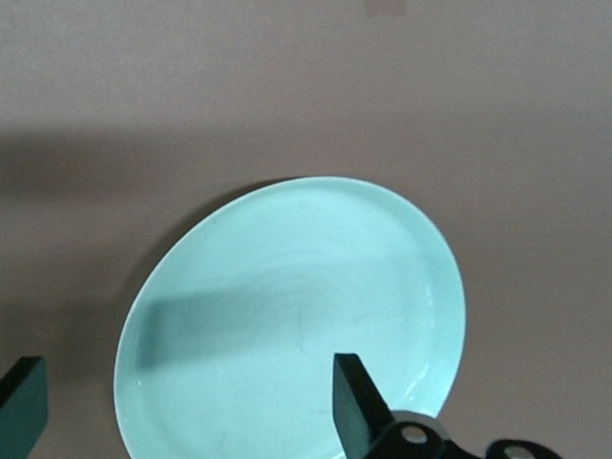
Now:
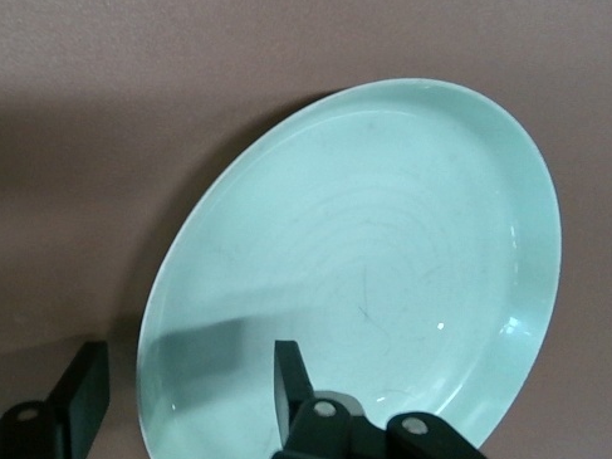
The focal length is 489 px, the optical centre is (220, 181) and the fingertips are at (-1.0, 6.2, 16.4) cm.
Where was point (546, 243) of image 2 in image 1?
[454, 304]
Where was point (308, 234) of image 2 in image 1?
[252, 284]
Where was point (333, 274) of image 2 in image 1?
[273, 315]
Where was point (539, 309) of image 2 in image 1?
[451, 356]
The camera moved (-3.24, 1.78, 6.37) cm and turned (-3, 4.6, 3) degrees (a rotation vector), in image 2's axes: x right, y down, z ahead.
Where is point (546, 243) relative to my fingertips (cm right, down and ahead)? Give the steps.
Same point in image 1: (454, 304)
Lens distortion: small
With the camera's turn undone = (454, 304) rotated by (3, -4.6, -3) degrees = (410, 263)
Shift in x = 410 − 546 = -136 px
Pixels from centre = 410 − 220 = 190 px
Depth = (focal length × move right − pixels from centre × move ahead) ÷ shift = (489 × (-3.24) − 190 × 6.37) ÷ (-136) = (-1584.36 − 1210.3) ÷ (-136) = -2794.66 ÷ (-136) = 20.5 cm
Right of the camera = (x − centre x) × depth ÷ focal length = (546 − 220) × 20.5 ÷ 489 = 13.7 cm
Down from the camera = (y − centre y) × depth ÷ focal length = (243 − 181) × 20.5 ÷ 489 = 2.6 cm
Offset = (right, down, depth) − fingertips = (13.7, 2.6, 20.5) − (-1.0, 6.2, 16.4) = (14.7, -3.6, 4.1) cm
Would the fingertips close on that exact spot? no
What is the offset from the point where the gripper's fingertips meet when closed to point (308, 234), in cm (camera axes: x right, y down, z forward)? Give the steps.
Same point in image 1: (252, 284)
Lens distortion: small
With the camera's turn undone = (252, 284) rotated by (3, -4.6, -3) degrees = (217, 257)
Shift in x = 217 − 308 = -91 px
Pixels from centre = 217 − 220 = -3 px
Depth = (focal length × move right − pixels from centre × move ahead) ÷ shift = (489 × (-3.24) − (-3) × 6.37) ÷ (-91) = (-1584.36 − (-19.11)) ÷ (-91) = -1565.25 ÷ (-91) = 17.2 cm
Right of the camera = (x − centre x) × depth ÷ focal length = (308 − 220) × 17.2 ÷ 489 = 3.1 cm
Down from the camera = (y − centre y) × depth ÷ focal length = (234 − 181) × 17.2 ÷ 489 = 1.9 cm
Offset = (right, down, depth) − fingertips = (3.1, 1.9, 17.2) − (-1.0, 6.2, 16.4) = (4.1, -4.3, 0.8) cm
Would the fingertips close on that exact spot? no
